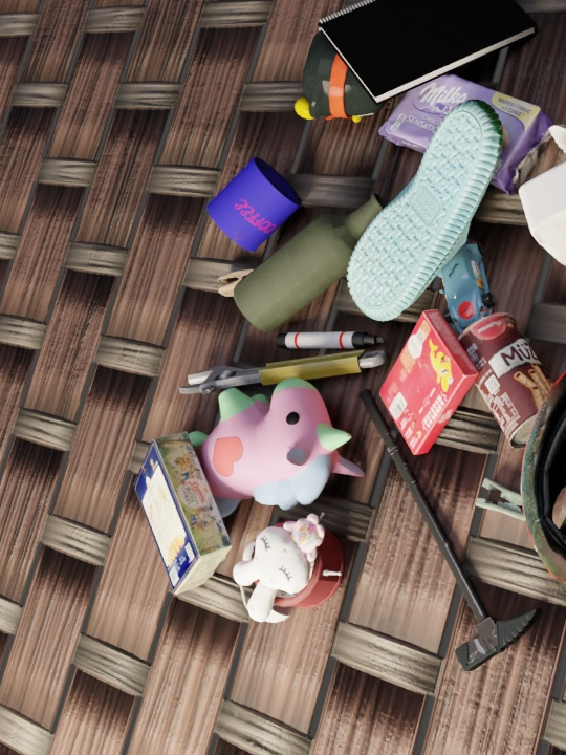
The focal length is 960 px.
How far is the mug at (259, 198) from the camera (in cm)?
119.5
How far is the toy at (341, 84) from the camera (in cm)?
114.6
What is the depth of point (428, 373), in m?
0.99
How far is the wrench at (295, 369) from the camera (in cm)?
112.1
